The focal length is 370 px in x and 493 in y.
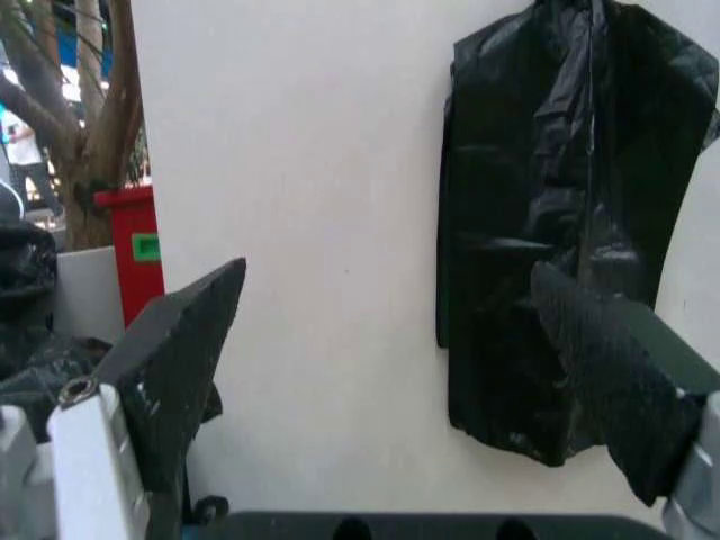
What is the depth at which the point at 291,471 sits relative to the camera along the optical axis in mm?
596

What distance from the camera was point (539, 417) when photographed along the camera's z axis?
48.7cm

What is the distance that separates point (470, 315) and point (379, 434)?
20.4cm

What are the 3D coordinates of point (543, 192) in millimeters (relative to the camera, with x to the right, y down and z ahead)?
(234, -76, 464)

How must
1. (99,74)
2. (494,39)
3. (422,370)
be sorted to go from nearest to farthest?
(494,39) → (422,370) → (99,74)

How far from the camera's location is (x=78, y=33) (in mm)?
786

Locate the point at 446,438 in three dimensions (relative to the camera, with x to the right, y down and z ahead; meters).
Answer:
(0.137, 0.198, 0.581)

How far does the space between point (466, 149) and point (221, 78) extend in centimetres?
33.2

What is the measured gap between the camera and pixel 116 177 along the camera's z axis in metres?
0.86

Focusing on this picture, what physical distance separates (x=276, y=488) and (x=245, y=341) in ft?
0.65

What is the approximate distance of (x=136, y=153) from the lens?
2.838ft

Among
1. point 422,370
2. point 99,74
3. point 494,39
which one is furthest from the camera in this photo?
point 99,74

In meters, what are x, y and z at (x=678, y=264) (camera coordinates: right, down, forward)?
(0.458, -0.008, 0.523)

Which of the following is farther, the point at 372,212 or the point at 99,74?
the point at 99,74

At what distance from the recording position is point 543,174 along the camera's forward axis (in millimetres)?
461

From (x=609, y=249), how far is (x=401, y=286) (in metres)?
0.28

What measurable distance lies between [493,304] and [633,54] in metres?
0.28

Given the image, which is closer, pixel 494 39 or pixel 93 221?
pixel 494 39

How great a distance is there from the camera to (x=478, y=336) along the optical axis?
52.0 centimetres

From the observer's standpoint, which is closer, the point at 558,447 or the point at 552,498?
the point at 558,447

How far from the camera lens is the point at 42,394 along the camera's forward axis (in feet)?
1.45

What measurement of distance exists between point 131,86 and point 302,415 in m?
0.67

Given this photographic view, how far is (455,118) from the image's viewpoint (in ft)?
1.50
